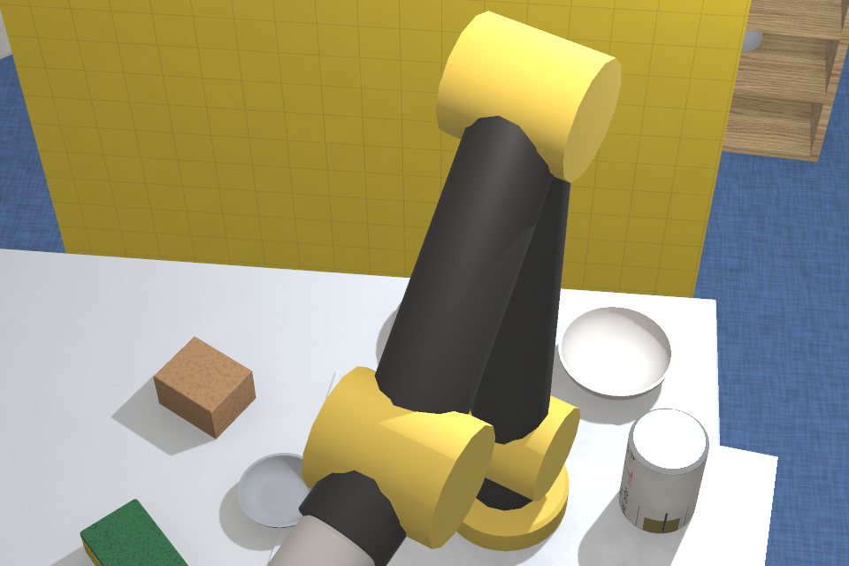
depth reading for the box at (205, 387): 1.58 meters
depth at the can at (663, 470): 1.43 meters
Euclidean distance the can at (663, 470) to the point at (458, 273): 0.44 meters
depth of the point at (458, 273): 1.08 meters
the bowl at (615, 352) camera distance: 1.66 meters
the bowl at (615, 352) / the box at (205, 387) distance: 0.43 meters
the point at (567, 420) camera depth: 1.42 meters
